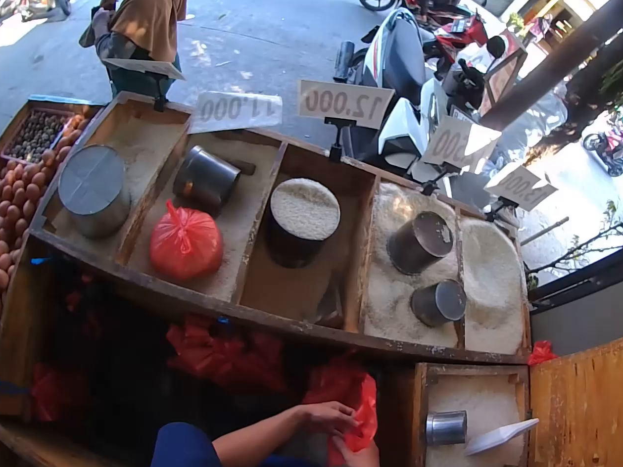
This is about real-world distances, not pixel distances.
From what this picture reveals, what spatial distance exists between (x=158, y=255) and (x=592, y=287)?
133.0 cm

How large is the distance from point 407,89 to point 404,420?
1633mm

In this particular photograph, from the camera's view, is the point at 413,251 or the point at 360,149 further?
the point at 360,149

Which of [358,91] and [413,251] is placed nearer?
[358,91]

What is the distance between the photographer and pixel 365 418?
52.5 centimetres

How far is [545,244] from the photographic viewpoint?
2208mm

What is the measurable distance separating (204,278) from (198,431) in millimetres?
403

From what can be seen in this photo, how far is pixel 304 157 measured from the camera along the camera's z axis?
0.924 metres

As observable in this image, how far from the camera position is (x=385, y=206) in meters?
0.849

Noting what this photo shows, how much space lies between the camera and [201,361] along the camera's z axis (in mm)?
702

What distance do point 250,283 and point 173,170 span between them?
0.394 m

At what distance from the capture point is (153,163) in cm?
79.7

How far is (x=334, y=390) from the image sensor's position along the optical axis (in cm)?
73.4

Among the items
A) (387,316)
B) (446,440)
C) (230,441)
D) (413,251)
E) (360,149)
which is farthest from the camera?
(360,149)

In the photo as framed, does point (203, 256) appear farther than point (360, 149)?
No

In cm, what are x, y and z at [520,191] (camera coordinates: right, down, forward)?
(64.3, -14.1, 78.2)

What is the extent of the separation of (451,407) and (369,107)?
0.791 metres

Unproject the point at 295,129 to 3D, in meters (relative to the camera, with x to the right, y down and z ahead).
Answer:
(-0.125, -0.685, 1.943)

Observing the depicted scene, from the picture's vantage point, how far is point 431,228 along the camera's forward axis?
736mm

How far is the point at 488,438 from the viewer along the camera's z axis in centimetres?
49.9

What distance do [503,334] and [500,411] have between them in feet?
0.834

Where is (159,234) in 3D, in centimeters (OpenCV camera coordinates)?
(-36.2, 0.0, 65.4)

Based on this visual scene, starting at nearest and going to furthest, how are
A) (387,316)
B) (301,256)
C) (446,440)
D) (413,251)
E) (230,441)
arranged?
1. (230,441)
2. (446,440)
3. (387,316)
4. (413,251)
5. (301,256)
